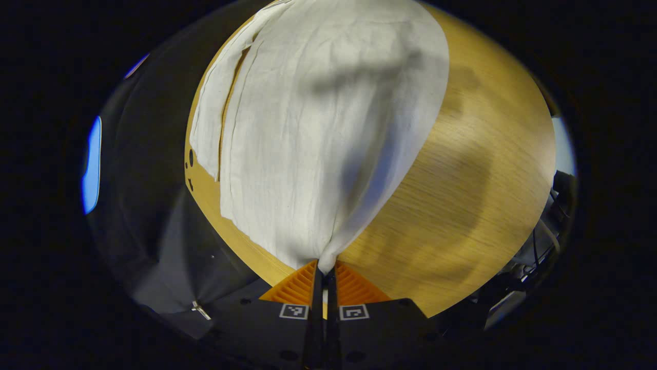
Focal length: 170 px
**In terms of distance from the camera, does the white trousers at x=318, y=128 exceed point x=262, y=255? (Y/N)**
N.

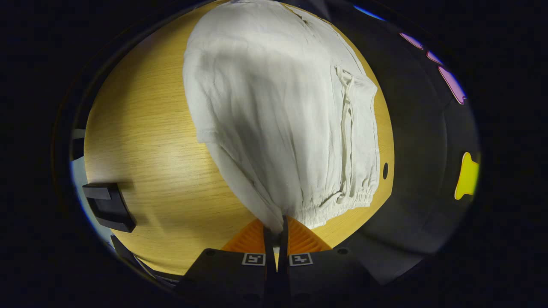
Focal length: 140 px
**In terms of distance from the camera, does the waist at x=330, y=209 exceed point x=252, y=65? (Y/N)**
Y.

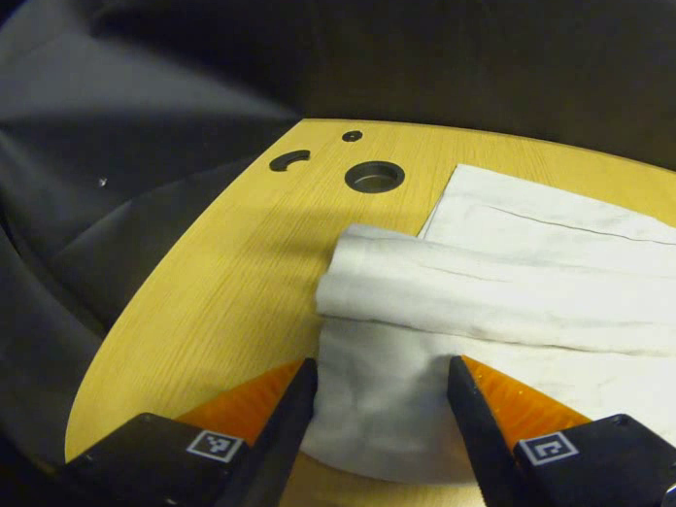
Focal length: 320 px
**In terms of distance from the camera, does point x=643, y=325 exceed point x=307, y=84? (Y/N)**
N.

